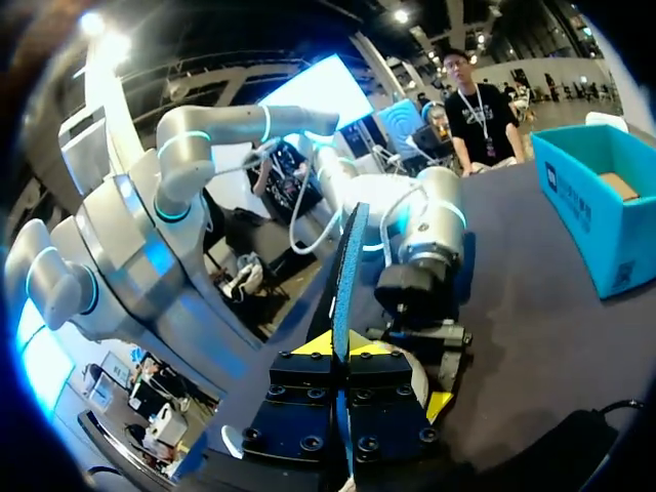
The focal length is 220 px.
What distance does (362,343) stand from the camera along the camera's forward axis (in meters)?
0.099

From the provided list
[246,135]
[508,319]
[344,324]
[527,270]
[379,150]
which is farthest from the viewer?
[379,150]

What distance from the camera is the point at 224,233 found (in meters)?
2.353

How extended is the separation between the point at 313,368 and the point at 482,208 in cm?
53.1

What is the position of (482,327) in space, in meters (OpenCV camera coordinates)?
(0.188, 0.101, 0.233)

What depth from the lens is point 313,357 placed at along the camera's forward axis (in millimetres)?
84

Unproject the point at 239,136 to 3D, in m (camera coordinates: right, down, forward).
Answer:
(-0.240, -0.268, 0.410)

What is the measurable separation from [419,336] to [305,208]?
5.066 feet

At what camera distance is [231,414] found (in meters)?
0.299

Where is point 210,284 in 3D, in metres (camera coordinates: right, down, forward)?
(-0.484, 0.119, 0.683)

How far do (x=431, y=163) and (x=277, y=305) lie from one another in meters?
2.531

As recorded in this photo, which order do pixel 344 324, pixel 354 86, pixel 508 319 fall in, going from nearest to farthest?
pixel 344 324, pixel 508 319, pixel 354 86

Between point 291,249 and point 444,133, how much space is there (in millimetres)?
2464

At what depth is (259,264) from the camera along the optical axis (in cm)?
205.4

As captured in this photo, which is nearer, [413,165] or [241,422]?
[241,422]

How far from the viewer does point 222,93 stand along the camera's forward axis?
3.658 meters

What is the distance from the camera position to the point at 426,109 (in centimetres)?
229.2

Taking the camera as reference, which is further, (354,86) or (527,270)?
(354,86)

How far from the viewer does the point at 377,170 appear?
4187 millimetres

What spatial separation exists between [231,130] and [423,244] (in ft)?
1.483

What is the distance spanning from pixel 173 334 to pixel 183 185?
0.497 meters

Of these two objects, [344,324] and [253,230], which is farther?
[253,230]

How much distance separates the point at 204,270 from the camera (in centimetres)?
64.4
